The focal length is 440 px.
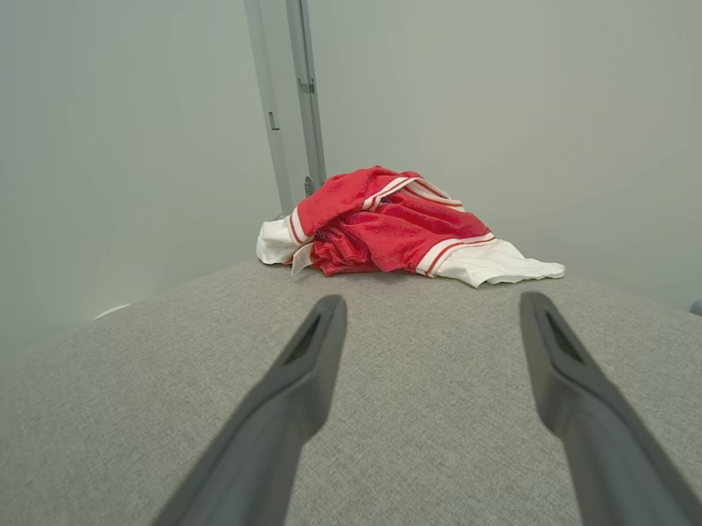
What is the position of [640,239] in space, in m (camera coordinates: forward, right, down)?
(0.617, 0.450, -0.037)

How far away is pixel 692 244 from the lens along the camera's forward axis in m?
0.558

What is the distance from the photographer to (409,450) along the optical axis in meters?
0.242

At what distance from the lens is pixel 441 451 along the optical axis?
23.7cm

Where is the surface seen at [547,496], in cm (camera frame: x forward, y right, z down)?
(20.2, 9.8, 11.8)

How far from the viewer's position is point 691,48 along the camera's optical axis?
1.619ft

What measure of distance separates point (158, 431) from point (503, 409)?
21.9 centimetres

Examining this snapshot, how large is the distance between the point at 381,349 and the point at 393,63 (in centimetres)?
77.0

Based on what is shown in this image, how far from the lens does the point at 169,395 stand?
1.051ft

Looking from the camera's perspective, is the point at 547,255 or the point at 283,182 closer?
the point at 547,255

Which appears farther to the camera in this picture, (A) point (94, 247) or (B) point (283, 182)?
(B) point (283, 182)

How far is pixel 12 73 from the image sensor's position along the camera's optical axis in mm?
682

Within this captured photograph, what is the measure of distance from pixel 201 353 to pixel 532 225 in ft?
2.054

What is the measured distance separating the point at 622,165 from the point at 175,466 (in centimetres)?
67.2

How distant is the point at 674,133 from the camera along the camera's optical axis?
539 mm

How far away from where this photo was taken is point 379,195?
0.439m

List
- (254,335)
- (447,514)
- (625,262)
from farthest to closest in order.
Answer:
(625,262) > (254,335) > (447,514)

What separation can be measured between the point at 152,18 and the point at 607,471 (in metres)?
0.891

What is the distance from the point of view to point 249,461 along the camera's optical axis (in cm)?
7.0

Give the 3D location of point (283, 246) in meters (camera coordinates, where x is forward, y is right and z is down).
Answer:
(0.485, -0.070, -0.017)

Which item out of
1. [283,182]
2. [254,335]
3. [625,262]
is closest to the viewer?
[254,335]

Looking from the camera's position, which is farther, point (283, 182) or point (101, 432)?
point (283, 182)

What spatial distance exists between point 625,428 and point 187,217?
0.898 m
